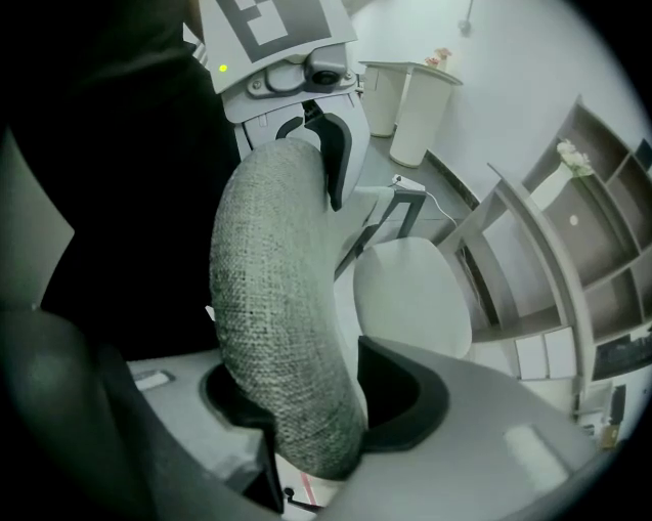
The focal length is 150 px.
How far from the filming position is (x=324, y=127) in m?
0.134

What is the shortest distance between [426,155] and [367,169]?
2.565 feet

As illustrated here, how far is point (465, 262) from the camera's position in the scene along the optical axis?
99.3cm

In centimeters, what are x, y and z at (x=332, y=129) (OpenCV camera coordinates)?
(0.6, -13.6, 13.1)

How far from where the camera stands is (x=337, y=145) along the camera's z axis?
0.138 meters

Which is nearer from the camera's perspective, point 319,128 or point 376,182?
point 319,128

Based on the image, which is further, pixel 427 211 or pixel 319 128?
pixel 427 211

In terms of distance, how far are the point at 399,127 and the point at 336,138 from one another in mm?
1316

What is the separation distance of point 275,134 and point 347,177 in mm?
82

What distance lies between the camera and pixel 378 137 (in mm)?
1332

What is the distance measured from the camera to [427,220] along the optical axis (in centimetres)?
80.2

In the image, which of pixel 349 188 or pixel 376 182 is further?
pixel 376 182

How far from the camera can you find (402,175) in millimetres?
997

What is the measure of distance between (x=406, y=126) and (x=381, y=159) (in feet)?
1.082

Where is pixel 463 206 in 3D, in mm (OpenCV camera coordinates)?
(1016, -400, 881)

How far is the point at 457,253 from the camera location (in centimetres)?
102.7

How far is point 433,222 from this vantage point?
2.705 ft

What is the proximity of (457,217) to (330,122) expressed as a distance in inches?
44.05

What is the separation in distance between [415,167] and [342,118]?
1.364 metres

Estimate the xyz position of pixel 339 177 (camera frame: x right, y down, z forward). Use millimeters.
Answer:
(13, -84, 145)

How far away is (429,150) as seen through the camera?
1.131 m
